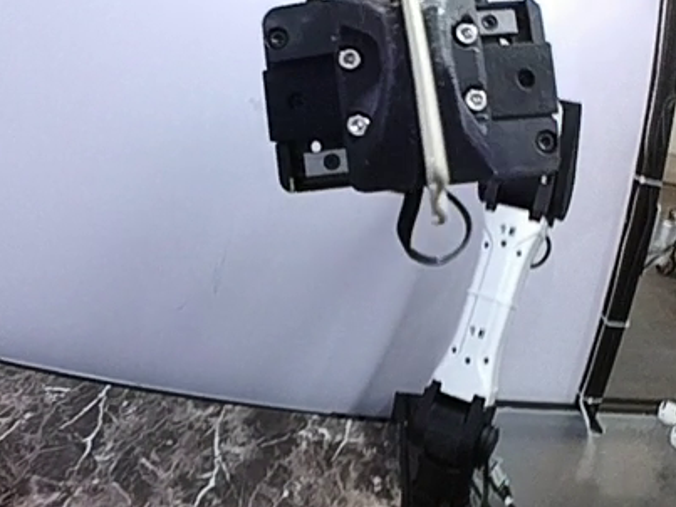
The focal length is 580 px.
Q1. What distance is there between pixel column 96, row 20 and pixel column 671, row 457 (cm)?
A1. 99.1

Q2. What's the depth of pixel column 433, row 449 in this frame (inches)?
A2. 21.6

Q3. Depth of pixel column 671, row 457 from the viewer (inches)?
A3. 27.0

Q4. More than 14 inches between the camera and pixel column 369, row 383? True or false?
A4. true

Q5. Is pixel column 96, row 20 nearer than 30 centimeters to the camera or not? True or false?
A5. false

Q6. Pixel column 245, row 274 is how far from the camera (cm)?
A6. 77.7

